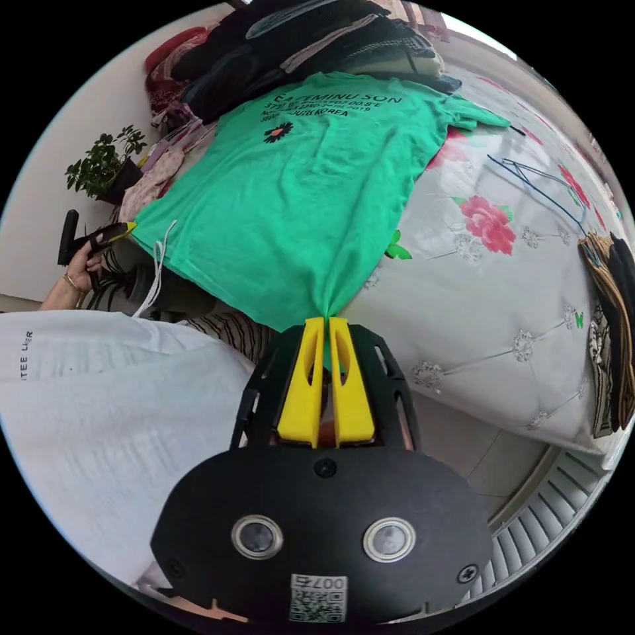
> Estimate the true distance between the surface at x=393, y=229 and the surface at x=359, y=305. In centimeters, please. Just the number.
8.4
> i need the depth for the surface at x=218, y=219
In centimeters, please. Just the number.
21.0
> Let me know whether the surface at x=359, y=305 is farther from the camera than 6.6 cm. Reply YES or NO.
YES.
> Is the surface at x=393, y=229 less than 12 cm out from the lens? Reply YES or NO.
NO.
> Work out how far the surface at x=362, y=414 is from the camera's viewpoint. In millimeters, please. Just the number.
63
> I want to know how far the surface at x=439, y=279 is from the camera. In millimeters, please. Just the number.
145
